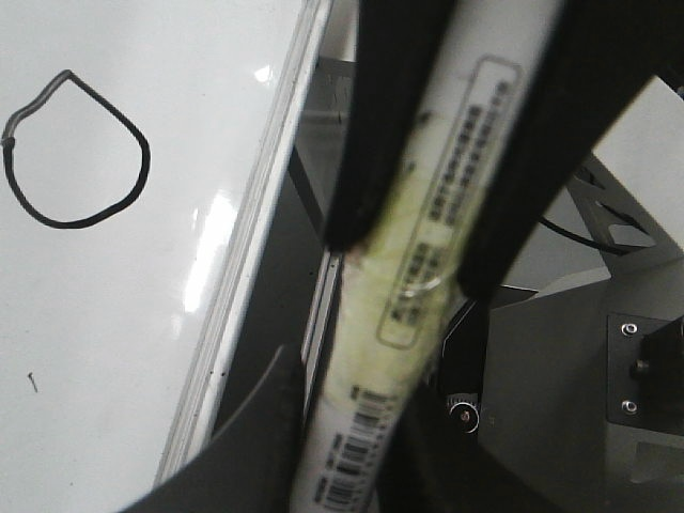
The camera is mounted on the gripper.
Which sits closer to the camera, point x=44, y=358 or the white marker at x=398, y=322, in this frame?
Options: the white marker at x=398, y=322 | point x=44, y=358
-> the white marker at x=398, y=322
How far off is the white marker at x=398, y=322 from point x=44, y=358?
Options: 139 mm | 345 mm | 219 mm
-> 219 mm
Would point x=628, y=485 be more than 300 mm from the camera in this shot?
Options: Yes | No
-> Yes
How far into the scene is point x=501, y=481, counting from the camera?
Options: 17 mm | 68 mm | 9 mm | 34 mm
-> 68 mm
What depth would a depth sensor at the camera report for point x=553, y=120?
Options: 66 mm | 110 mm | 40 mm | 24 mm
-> 66 mm
